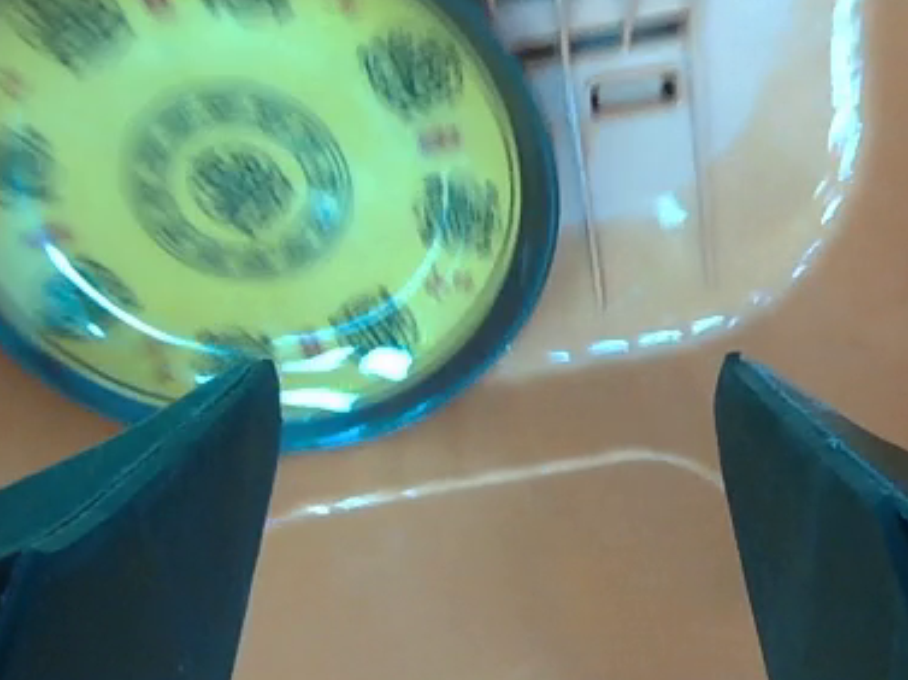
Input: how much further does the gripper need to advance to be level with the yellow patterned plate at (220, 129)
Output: Around 3.5 in
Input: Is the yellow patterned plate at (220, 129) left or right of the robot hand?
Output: Left
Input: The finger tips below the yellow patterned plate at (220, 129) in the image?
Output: Yes
